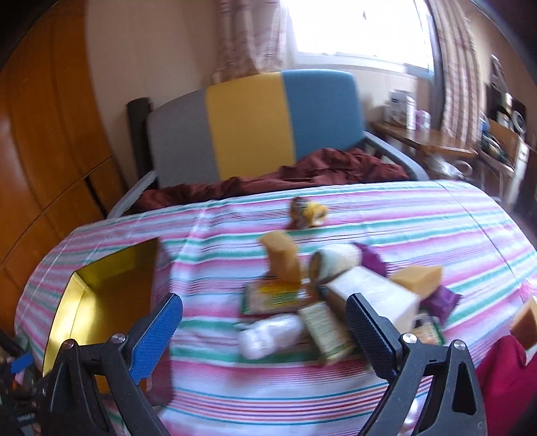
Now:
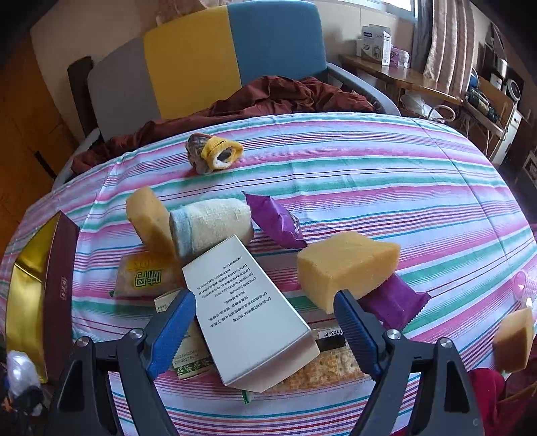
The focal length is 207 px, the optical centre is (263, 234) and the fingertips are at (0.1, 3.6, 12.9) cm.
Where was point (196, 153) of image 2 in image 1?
[300, 212]
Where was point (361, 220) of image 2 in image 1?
[415, 260]
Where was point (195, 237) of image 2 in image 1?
[335, 265]
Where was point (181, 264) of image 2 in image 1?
[315, 285]
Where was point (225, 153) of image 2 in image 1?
[319, 214]
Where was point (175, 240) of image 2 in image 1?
[316, 269]
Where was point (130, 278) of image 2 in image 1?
[264, 298]
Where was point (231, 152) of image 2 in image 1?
[323, 214]
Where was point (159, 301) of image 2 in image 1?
[304, 310]
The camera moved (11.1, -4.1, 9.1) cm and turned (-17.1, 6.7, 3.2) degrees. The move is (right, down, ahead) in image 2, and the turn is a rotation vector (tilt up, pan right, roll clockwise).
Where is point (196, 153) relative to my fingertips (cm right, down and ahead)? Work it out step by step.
Same point in image 1: (300, 212)
Lens distortion: too large to triangulate
Depth ≈ 25.6 cm
Right of the camera ≈ -9.2 cm
Down from the camera ≈ -11.0 cm
From the fingertips = (right, down, depth) − fingertips = (-9.2, -11.0, 25.6) − (0.1, 3.6, 12.9) = (-9.3, -14.6, 12.7) cm
Would closing now pinch that exact spot? no
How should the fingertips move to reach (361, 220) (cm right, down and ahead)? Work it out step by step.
Same point in image 1: (415, 260)
Lens distortion: too large to triangulate
Depth ≈ 21.4 cm
Right of the camera ≈ 11.0 cm
Down from the camera ≈ -1.5 cm
From the fingertips = (right, down, depth) − fingertips = (11.0, -1.5, 21.4) − (0.1, 3.6, 12.9) = (10.9, -5.1, 8.5) cm
Would closing now pinch that exact spot? no
